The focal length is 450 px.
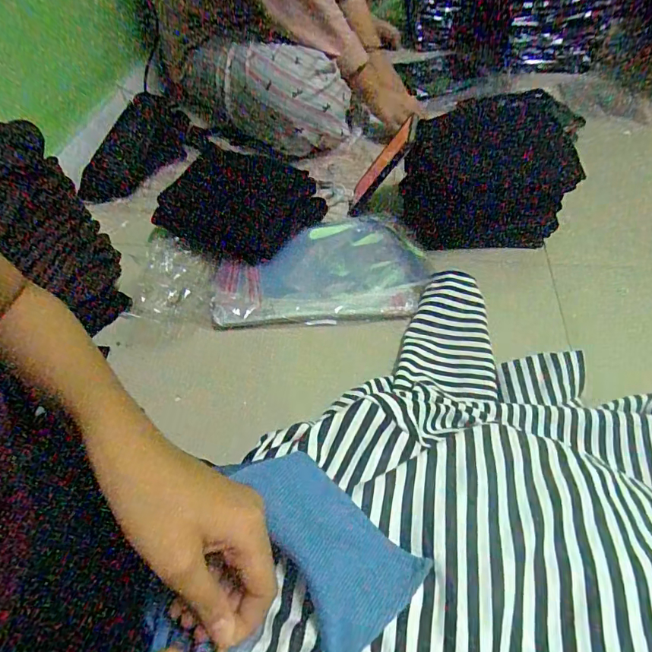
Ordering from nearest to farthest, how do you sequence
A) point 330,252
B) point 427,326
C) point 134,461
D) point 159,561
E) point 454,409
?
point 159,561
point 134,461
point 454,409
point 427,326
point 330,252

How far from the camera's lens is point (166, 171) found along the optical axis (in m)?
0.805

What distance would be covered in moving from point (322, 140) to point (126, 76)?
364 mm

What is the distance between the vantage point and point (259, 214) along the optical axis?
751 millimetres

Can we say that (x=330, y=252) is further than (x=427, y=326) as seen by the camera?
Yes

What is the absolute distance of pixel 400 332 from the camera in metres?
0.574

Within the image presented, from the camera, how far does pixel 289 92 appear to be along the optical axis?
0.739 metres

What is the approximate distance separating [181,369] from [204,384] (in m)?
0.037

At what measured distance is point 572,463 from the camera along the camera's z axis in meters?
0.315

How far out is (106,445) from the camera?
0.236 metres

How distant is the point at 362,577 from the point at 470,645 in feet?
0.247

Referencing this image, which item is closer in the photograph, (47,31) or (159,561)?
(159,561)

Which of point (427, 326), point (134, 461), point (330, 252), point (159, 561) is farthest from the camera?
point (330, 252)

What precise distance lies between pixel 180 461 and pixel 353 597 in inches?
4.61

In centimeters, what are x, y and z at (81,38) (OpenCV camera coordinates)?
(-40.6, -47.8, 74.1)

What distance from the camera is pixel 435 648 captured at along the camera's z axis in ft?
0.785

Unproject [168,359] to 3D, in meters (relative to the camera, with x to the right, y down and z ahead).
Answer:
(-0.214, 0.045, 0.604)

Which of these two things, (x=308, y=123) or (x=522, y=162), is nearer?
(x=522, y=162)

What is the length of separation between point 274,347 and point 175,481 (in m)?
0.375

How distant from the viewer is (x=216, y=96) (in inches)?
31.43

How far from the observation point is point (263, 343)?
60.0cm

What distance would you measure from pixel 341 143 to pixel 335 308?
0.384m

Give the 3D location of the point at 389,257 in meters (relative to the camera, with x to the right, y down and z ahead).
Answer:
(0.091, -0.098, 0.638)
